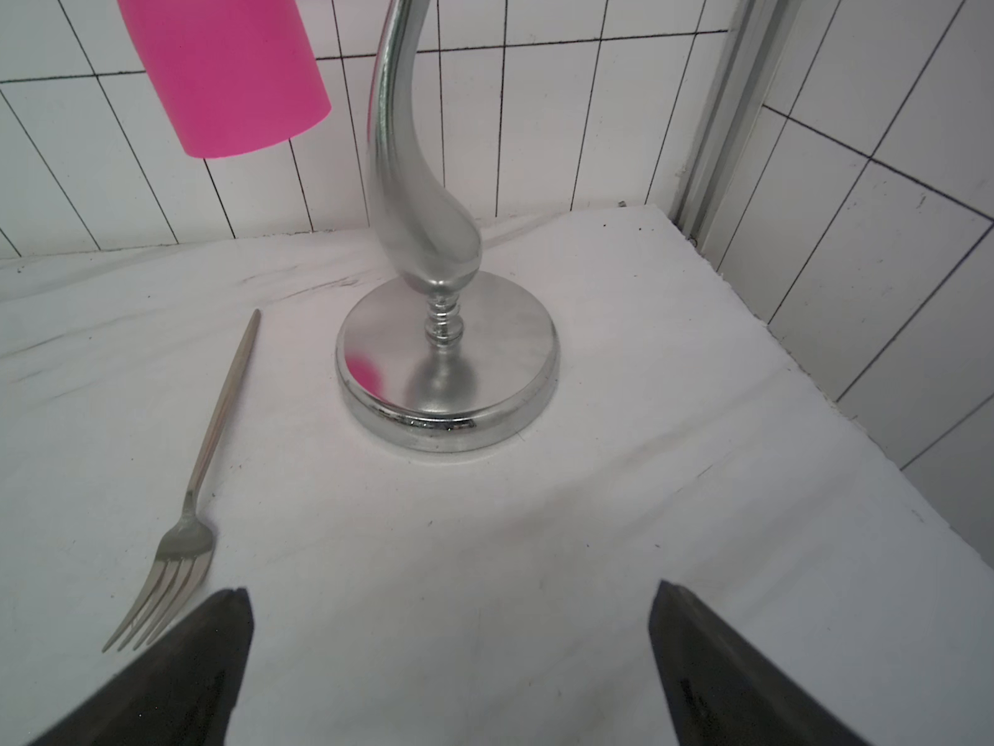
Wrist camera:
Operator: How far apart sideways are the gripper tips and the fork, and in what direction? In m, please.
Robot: 0.127 to the left
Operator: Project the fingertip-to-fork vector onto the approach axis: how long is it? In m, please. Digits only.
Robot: 0.084
